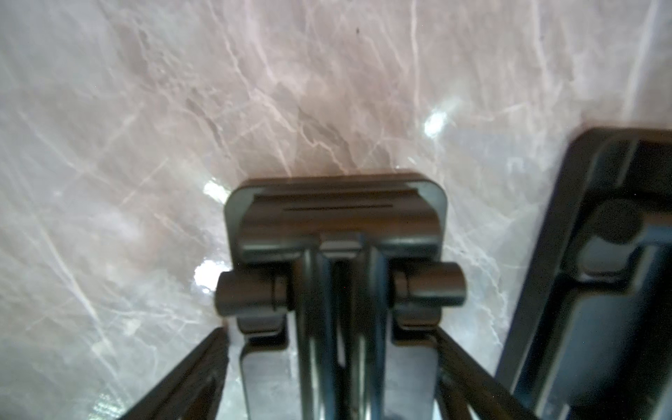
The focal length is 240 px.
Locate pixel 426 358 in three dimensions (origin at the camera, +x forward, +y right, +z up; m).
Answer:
(0.077, 0.032, -0.047)

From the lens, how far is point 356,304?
0.062 metres

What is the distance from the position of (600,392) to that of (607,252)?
5.2 cm

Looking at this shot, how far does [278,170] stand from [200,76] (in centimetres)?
3.4

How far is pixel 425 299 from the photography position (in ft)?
0.213

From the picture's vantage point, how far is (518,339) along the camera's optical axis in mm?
93

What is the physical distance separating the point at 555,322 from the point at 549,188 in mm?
43

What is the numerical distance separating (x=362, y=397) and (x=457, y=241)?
0.188 ft

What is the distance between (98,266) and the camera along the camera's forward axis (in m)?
0.087

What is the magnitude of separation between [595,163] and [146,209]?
5.61 inches

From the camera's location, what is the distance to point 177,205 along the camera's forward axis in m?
0.080

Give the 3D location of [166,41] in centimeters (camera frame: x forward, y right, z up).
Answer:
(6.6, -4.6, 4.4)

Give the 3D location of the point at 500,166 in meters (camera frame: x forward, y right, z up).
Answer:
(0.078, 0.057, 0.013)

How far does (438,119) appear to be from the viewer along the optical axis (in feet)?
0.240

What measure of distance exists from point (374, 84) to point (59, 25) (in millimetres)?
89

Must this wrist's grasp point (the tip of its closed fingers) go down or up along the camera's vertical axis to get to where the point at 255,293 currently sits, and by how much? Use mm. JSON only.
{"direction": "up", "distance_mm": 28}

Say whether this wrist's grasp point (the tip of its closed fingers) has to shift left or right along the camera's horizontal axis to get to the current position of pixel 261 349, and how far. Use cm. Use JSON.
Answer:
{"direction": "left", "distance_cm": 2.1}

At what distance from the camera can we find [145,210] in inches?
3.17

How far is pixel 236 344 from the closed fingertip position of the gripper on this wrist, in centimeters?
3.8

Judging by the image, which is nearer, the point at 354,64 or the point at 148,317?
the point at 354,64

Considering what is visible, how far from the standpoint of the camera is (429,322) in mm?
75

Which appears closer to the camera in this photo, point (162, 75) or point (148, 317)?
point (162, 75)

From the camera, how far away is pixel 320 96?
71 millimetres

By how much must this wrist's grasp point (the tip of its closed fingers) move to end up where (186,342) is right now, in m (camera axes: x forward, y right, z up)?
(0.002, -0.059, -0.002)
